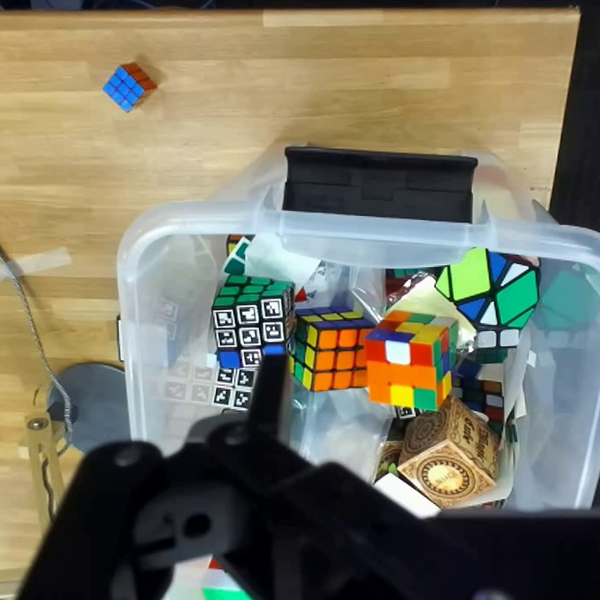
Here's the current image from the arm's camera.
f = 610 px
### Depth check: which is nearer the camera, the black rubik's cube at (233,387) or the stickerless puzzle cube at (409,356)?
The stickerless puzzle cube.

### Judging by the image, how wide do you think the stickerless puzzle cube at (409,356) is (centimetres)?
6.7 centimetres.

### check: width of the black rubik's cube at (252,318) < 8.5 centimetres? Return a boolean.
True

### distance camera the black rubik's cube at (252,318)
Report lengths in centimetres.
46.3 centimetres.

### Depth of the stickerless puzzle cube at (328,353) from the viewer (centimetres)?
49.3 centimetres.

